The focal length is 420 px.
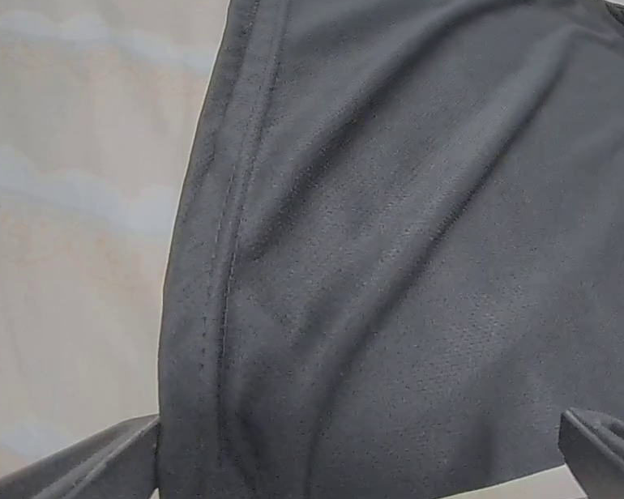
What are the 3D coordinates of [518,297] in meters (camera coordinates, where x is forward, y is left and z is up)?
(0.148, -0.078, -0.019)

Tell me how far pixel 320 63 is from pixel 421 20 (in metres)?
0.09

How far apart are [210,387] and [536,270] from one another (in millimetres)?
130

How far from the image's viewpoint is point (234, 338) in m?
0.12

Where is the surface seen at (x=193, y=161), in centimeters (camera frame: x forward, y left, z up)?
(13.8, 4.0, 2.9)

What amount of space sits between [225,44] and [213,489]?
0.16 metres

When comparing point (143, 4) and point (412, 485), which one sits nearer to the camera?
point (412, 485)

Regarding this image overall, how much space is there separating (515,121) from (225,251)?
0.17 metres

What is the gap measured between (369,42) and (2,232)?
17.5cm

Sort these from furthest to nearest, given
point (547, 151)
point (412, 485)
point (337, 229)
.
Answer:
point (547, 151), point (337, 229), point (412, 485)

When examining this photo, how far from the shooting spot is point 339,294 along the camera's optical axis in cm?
13.0

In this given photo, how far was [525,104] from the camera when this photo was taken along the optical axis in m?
0.21

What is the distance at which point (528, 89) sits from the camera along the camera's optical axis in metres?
0.22

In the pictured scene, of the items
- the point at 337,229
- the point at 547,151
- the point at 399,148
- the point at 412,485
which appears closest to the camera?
the point at 412,485

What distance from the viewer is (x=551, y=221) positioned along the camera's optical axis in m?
0.17

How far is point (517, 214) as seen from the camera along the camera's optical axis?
16.9cm

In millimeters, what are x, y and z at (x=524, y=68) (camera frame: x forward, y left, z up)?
(236, -136, 117)

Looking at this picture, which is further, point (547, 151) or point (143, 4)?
point (547, 151)

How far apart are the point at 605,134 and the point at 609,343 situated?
0.16 metres

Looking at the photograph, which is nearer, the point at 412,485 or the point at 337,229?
the point at 412,485

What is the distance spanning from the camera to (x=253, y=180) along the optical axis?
13.9 cm

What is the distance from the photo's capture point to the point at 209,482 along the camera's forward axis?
0.10 m

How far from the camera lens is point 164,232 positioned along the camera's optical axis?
0.13 metres
